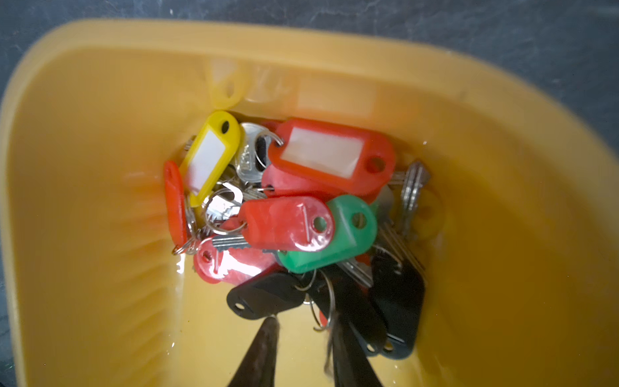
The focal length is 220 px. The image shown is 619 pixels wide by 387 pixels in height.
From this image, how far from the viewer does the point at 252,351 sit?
0.07m

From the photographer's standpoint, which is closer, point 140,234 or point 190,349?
point 140,234

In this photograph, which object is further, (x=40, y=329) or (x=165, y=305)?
(x=165, y=305)

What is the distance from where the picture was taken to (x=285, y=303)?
0.345 ft

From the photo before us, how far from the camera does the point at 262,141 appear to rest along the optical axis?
9.9 centimetres

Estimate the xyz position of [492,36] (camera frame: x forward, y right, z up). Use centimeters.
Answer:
(8.5, 6.8, 5.5)

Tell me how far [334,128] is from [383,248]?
1.95 inches

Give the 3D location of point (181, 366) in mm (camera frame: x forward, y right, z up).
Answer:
(153, -89, -112)

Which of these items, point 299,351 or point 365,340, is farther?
point 299,351

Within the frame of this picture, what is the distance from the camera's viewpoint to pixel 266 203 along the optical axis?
0.10 m

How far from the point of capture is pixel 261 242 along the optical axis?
0.10 metres

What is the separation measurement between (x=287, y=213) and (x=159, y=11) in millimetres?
128

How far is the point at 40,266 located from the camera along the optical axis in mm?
87

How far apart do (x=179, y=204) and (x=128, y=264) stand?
0.04 m

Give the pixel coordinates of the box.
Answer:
(96, 40)

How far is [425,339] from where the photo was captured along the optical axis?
100 millimetres

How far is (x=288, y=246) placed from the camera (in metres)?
0.09

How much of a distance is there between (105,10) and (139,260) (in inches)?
5.47

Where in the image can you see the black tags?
(268,296)

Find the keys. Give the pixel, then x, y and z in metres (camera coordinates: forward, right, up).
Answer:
(293, 219), at (0.090, -0.007, -0.010)
